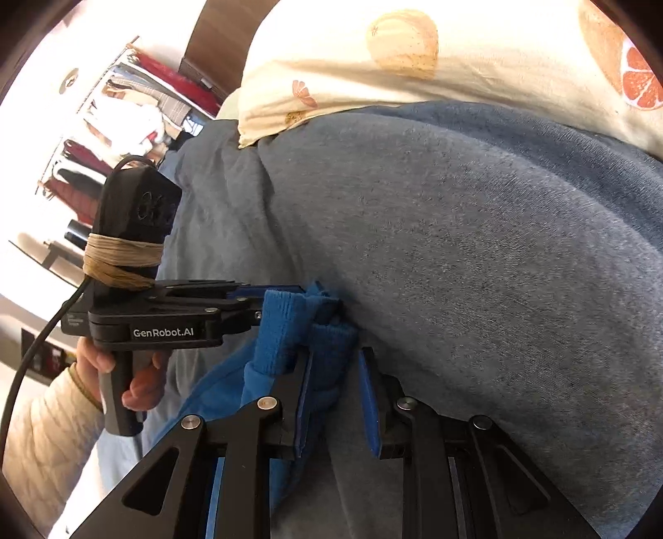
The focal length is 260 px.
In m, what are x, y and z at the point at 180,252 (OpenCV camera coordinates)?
(-0.241, -0.050, 0.346)

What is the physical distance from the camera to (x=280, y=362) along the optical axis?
9.8 centimetres

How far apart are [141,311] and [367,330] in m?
0.117

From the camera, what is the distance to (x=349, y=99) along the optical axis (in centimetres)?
16.3

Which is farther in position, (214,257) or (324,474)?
(214,257)

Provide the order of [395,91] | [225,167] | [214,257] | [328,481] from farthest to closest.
[225,167]
[214,257]
[395,91]
[328,481]

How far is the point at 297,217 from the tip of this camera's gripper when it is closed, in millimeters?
93

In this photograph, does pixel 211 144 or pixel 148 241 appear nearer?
pixel 148 241

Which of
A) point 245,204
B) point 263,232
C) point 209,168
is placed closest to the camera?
point 263,232

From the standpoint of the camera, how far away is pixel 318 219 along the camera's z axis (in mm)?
147

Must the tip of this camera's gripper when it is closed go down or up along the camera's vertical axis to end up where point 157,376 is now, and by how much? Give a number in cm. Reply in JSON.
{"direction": "down", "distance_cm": 3.1}

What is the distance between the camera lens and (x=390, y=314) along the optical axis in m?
0.112

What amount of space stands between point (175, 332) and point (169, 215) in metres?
0.081

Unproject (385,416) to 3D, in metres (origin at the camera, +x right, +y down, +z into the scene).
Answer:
(0.016, 0.041, 0.071)

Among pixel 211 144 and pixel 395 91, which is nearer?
pixel 395 91

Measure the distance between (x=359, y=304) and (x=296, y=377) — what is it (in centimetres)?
5.3

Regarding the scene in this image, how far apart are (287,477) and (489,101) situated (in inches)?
8.60

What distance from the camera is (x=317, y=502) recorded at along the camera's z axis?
0.359ft

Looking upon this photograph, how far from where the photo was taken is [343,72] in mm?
153

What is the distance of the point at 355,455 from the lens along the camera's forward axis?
10.5 centimetres

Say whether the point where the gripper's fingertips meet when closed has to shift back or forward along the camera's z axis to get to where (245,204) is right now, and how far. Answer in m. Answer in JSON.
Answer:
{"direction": "forward", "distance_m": 0.095}

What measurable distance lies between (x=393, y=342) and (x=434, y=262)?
43 millimetres

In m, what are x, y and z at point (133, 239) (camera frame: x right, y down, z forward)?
(-0.113, -0.026, 0.109)

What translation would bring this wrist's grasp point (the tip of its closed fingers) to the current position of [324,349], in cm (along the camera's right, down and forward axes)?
(-0.5, -0.7, -1.5)

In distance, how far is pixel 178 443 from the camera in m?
0.052

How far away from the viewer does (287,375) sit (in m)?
0.091

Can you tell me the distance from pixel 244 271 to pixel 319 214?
101 millimetres
